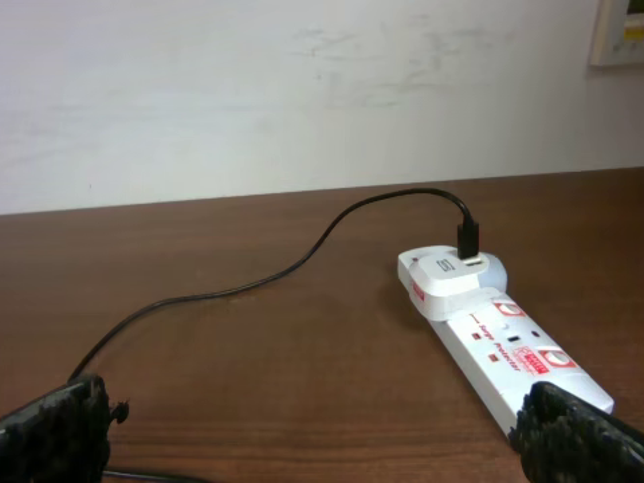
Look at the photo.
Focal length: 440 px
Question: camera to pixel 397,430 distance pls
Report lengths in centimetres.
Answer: Relative to the camera, pixel 397,430 sits at a depth of 27.8 centimetres.

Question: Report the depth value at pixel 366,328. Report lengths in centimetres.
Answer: Looking through the camera, pixel 366,328 is about 36.3 centimetres away.

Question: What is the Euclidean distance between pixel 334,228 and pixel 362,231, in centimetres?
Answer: Measured in 3D, the distance from pixel 334,228 to pixel 362,231 is 3.5 centimetres.

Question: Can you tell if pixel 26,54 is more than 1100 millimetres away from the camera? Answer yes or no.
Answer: no

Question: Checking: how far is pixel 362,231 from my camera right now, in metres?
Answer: The camera is separated from pixel 362,231 by 0.507 metres.

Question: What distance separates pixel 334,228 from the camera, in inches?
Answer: In camera coordinates, pixel 334,228 has a depth of 20.4 inches.

